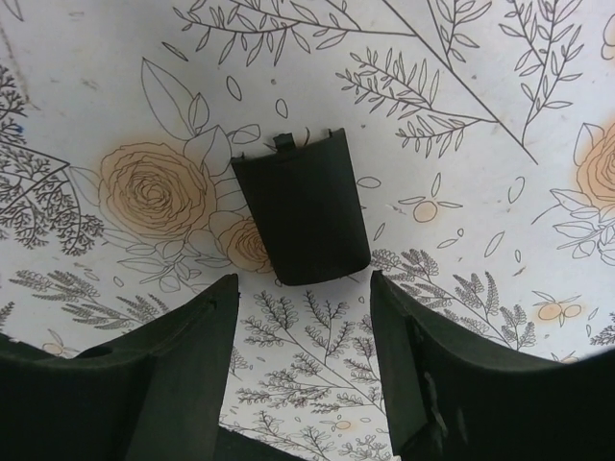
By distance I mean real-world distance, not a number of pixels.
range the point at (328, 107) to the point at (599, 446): 103 mm
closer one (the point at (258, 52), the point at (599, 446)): the point at (599, 446)
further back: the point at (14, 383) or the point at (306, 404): the point at (306, 404)
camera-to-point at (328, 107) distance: 118 mm
